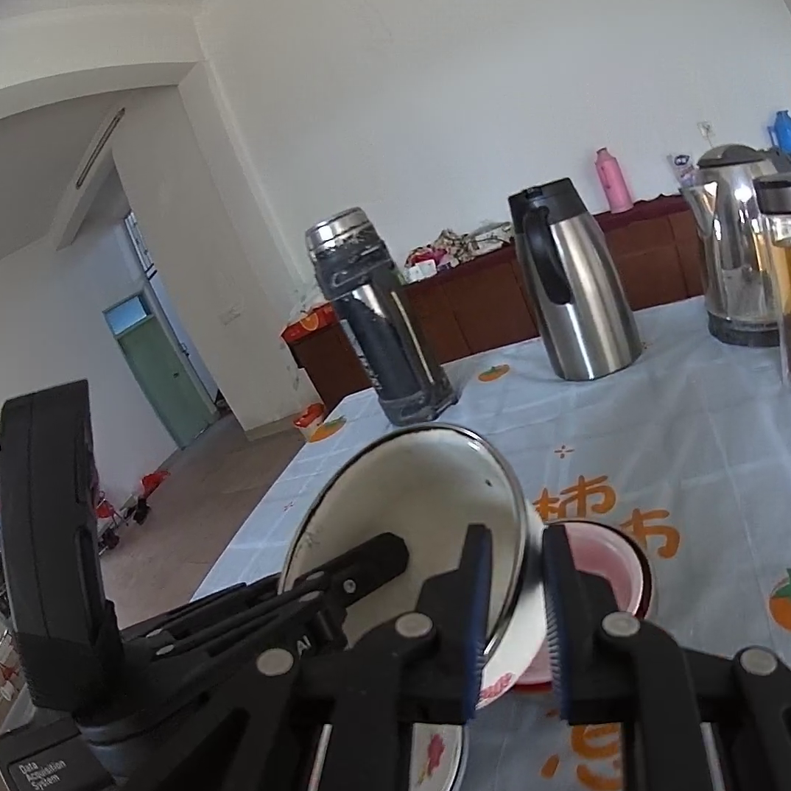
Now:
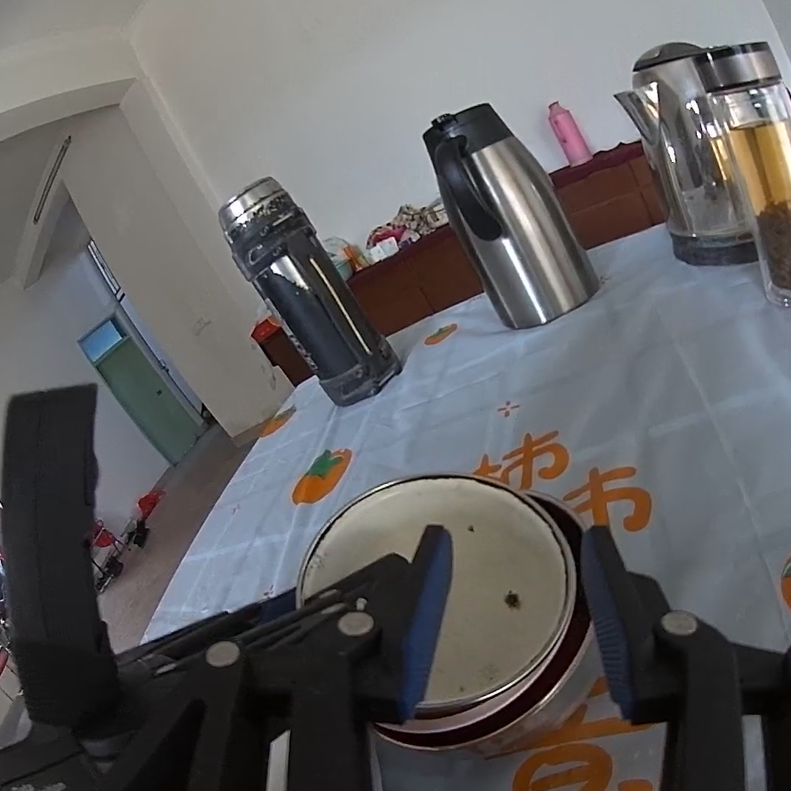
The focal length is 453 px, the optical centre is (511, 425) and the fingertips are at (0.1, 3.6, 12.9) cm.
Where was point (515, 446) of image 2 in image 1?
[571, 484]
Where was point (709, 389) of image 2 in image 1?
[729, 454]
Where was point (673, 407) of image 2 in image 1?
[700, 465]
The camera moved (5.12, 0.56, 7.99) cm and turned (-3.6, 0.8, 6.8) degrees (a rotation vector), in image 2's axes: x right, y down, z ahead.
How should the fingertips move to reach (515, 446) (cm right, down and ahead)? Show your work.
In image 1: (571, 484)
Lens distortion: small
With the camera's turn undone = (571, 484) rotated by (3.6, -0.8, -6.8) degrees = (569, 448)
Disparity in x = 569 − 515 = 54 px
Pixels from centre = 569 − 511 = 58 px
Depth = (focal length × move right − pixels from centre × move ahead) / disparity = (453 × 5.12 − 58 × 7.99) / 54 = (2319.36 − 463.42) / 54 = 1855.94 / 54 = 34.4 cm
Right of the camera = (x − centre x) × depth / focal length = (515 − 511) × 34.4 / 453 = 0.3 cm
Down from the camera = (y − centre y) × depth / focal length = (446 − 425) × 34.4 / 453 = 1.6 cm
From the fingertips = (right, down, depth) − fingertips = (0.3, 1.6, 34.4) − (0.1, 3.6, 12.9) = (0.2, -2.0, 21.5) cm
Between the fingers? no
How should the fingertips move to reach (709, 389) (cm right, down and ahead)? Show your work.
In image 1: (729, 454)
Lens distortion: too large to triangulate
Depth ≈ 29.4 cm
Right of the camera ≈ 13.8 cm
Down from the camera ≈ -2.5 cm
From the fingertips = (right, down, depth) − fingertips = (13.8, -2.5, 29.4) − (0.1, 3.6, 12.9) = (13.7, -6.1, 16.5) cm
Between the fingers? no
